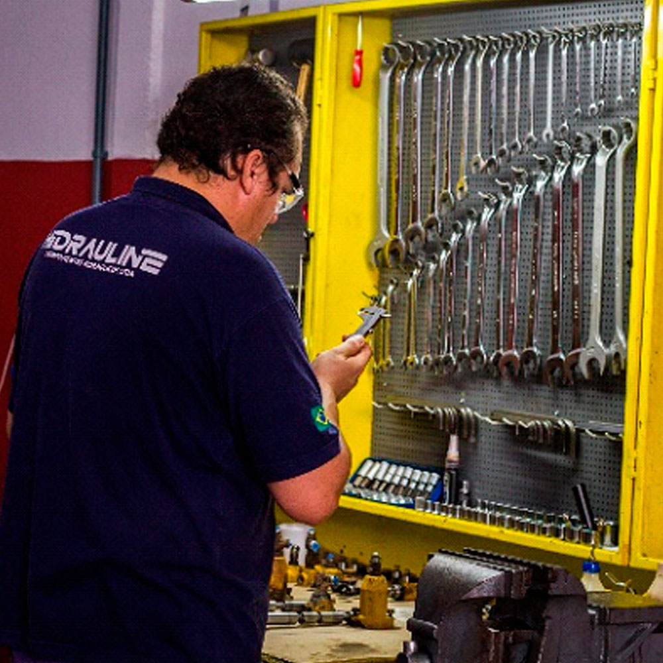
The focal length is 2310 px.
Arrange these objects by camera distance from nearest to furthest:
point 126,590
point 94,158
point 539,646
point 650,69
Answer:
point 126,590, point 539,646, point 650,69, point 94,158

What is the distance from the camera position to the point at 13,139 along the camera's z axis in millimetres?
7296

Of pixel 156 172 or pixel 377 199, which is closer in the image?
pixel 156 172

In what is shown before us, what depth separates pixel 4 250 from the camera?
723cm

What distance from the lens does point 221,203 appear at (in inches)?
124

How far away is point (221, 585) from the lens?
2.97m

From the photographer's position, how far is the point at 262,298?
2.92m

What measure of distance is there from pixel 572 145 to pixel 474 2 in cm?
48

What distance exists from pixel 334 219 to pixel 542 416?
0.94 m

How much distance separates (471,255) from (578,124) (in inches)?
20.7

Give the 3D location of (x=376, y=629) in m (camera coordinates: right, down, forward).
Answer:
(0.10, 0.64, 4.92)

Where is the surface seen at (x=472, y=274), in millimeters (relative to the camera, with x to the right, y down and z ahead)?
(356, -143, 5831)

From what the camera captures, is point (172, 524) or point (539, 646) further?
point (539, 646)

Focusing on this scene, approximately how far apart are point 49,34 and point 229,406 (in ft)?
15.0

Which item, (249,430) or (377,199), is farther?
(377,199)

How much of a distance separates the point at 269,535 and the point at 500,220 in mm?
2683

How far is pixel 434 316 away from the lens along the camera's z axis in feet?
19.7

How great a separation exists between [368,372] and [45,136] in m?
1.61

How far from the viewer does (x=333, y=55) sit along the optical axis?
6106mm

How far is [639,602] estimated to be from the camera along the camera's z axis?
382 cm

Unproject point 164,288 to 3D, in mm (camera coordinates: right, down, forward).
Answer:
(-209, -55, 2898)

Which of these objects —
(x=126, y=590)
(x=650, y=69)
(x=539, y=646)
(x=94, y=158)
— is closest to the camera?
(x=126, y=590)

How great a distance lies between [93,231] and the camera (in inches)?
120
